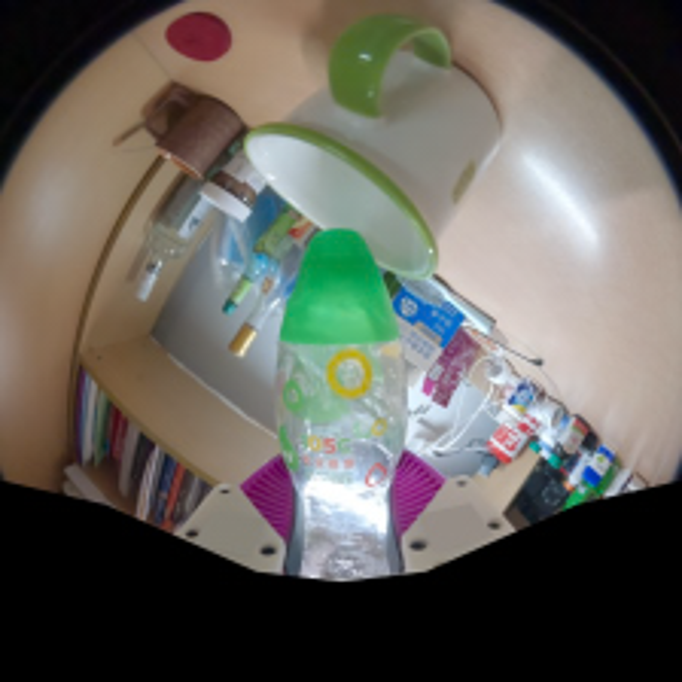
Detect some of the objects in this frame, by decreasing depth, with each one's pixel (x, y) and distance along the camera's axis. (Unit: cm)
1. small bottle: [281, 287], 38.6 cm
2. book: [168, 467], 34.3 cm
3. book: [144, 446], 32.9 cm
4. book: [153, 467], 32.7 cm
5. small bottle: [187, 211], 32.5 cm
6. small bottle: [235, 187], 26.9 cm

